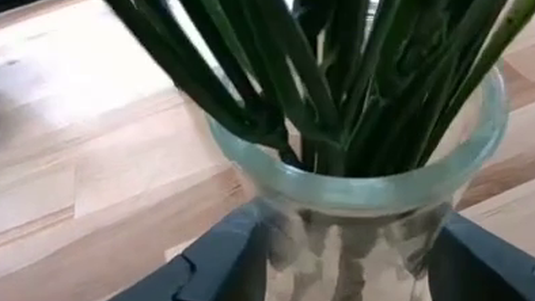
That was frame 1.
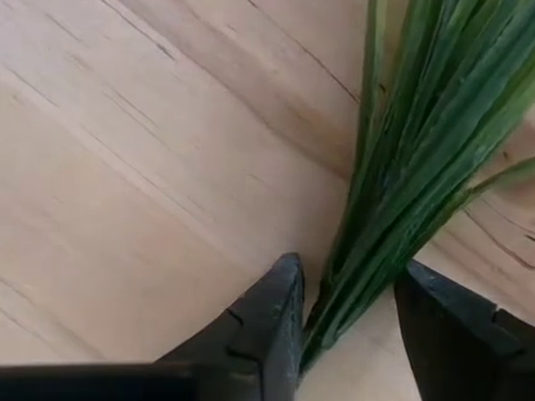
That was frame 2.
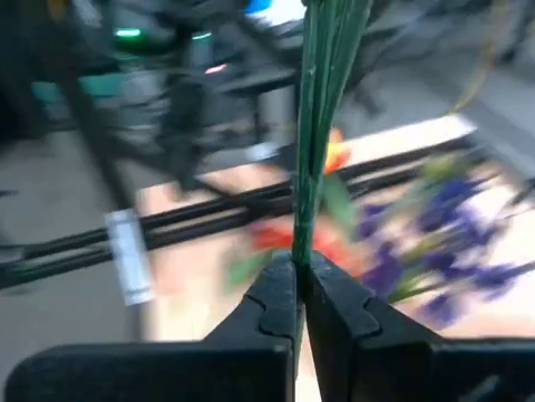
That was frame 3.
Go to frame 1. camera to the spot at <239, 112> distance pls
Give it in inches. The scene depth at the spot at <239, 112> is 2.8 inches.
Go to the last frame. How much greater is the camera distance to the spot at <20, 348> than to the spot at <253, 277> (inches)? The front-to-back separation from the spot at <253, 277> back to the spot at <20, 348> is 32.4 inches.
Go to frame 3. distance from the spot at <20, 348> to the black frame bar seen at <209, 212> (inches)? The real-world distance between the spot at <20, 348> and the black frame bar seen at <209, 212> is approximately 49.8 inches.
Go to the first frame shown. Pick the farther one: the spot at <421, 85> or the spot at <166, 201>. Of the spot at <421, 85> and the spot at <166, 201>, the more distant from the viewpoint is the spot at <166, 201>.
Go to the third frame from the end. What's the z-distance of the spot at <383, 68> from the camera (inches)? The spot at <383, 68> appears at a camera distance of 2.6 inches.
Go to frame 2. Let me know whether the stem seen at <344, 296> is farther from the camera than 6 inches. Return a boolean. false
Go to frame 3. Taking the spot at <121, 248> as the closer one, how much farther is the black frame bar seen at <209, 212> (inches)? Seen from the camera, the black frame bar seen at <209, 212> lies further off than the spot at <121, 248> by about 4.7 inches.
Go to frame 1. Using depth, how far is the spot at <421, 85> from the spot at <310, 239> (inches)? The spot at <421, 85> and the spot at <310, 239> are 1.4 inches apart.
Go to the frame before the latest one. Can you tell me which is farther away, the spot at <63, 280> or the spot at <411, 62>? Comparing the spot at <63, 280> with the spot at <411, 62>, the object at greater depth is the spot at <63, 280>.
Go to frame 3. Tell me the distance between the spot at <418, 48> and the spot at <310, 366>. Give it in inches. The direct distance between the spot at <418, 48> and the spot at <310, 366> works out to 137.0 inches.
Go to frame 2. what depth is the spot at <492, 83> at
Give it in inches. The spot at <492, 83> lies at roughly 3.2 inches from the camera.
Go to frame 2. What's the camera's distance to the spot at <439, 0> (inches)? The spot at <439, 0> has a depth from the camera of 3.2 inches.
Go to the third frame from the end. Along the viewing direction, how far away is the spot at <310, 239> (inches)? Looking through the camera, the spot at <310, 239> is about 3.3 inches away.
